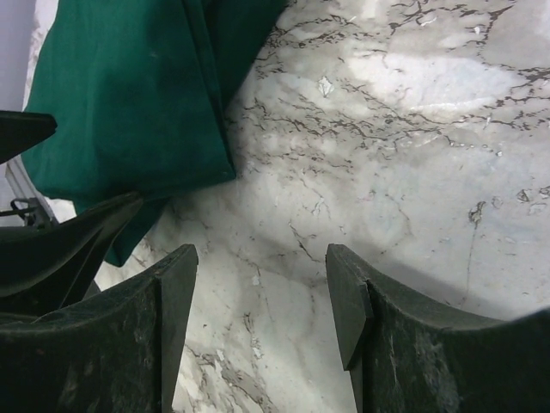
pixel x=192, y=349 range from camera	10.3 inches
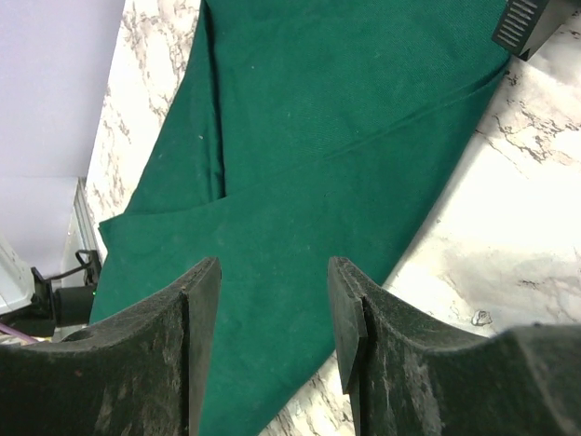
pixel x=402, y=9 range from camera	7.5 inches
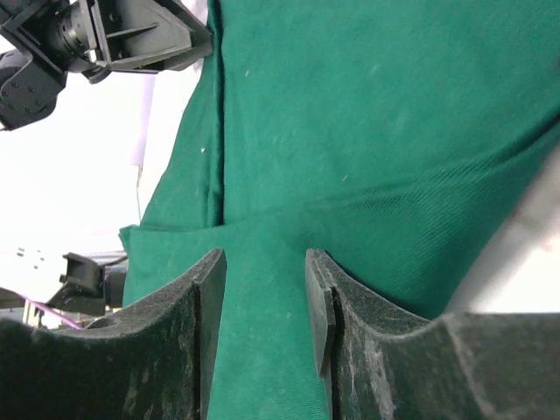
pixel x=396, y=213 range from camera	4.2 inches
